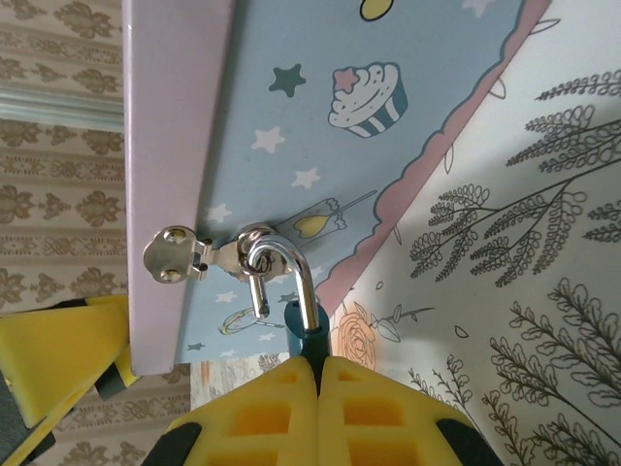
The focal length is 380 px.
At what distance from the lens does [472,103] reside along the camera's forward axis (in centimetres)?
8.8

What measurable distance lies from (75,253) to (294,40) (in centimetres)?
72.2

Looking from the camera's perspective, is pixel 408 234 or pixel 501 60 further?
pixel 408 234

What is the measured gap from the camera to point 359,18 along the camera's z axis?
0.224 ft

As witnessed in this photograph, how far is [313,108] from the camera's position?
8.0 cm

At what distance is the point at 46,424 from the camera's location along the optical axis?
0.117 m

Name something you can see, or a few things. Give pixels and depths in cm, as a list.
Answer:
- padlock [307,311]: 9.4 cm

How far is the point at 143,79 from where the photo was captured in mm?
66

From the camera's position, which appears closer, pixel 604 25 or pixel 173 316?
pixel 604 25

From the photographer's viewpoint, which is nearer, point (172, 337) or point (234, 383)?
point (172, 337)

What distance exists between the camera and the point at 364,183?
0.100m

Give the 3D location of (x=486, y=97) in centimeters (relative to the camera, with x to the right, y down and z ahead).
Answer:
(4.0, -3.1, 8.6)

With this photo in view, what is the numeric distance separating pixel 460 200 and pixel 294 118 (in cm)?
4.5

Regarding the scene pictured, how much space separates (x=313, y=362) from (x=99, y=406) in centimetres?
68.2

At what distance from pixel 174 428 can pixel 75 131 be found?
2.609ft

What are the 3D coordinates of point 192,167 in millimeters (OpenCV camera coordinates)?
(-26, -14, 82)

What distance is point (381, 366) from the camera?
12.1 cm

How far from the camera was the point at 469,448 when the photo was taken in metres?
0.056
